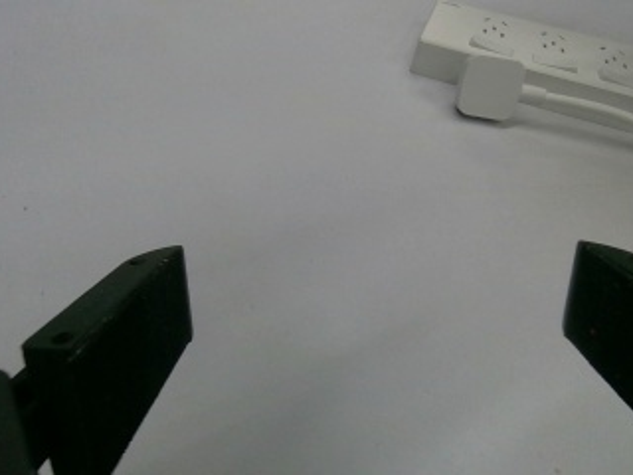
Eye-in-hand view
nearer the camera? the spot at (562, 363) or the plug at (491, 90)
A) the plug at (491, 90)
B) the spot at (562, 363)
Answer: B) the spot at (562, 363)
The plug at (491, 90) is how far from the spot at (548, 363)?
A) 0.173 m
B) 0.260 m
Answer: A) 0.173 m
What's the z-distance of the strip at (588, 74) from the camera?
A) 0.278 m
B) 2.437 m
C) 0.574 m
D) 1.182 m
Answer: A) 0.278 m
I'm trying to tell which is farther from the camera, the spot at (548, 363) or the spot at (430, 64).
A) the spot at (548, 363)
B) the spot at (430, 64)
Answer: B) the spot at (430, 64)
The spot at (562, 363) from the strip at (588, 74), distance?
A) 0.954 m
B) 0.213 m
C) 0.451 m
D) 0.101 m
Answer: B) 0.213 m
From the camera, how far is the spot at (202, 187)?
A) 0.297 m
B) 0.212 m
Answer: B) 0.212 m
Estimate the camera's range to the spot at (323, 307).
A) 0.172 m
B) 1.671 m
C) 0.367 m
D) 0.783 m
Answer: A) 0.172 m
